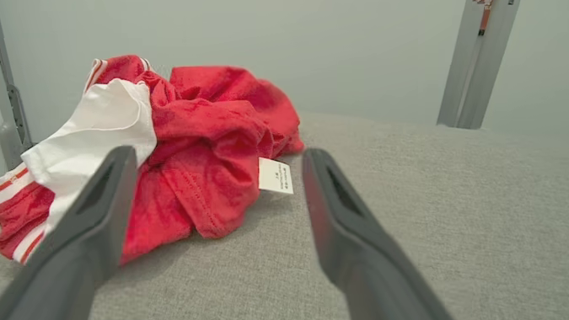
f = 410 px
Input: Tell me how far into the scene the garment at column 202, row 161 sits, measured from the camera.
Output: around 31.5 centimeters
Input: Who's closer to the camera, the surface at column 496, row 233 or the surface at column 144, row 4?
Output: the surface at column 496, row 233
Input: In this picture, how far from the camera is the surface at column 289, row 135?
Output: around 40.2 centimeters
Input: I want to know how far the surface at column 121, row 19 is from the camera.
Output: around 82.1 centimeters
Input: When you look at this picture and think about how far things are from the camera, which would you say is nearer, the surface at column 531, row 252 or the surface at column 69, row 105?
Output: the surface at column 531, row 252
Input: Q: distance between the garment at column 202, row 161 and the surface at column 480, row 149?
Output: around 31.3 centimeters
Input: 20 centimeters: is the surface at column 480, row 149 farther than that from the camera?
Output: yes
